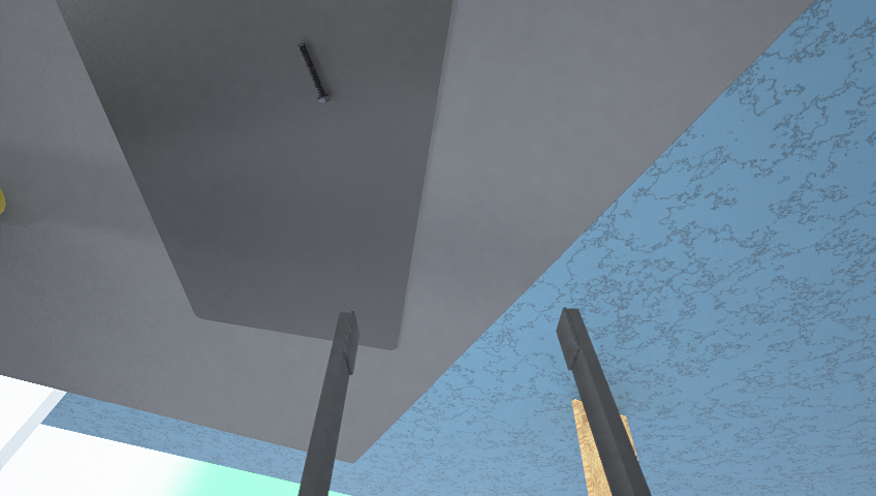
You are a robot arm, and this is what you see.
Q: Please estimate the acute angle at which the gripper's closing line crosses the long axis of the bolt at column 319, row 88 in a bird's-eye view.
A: 77 degrees
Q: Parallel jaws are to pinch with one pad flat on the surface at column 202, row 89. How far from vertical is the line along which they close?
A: 0 degrees
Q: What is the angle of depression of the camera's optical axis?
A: 47 degrees
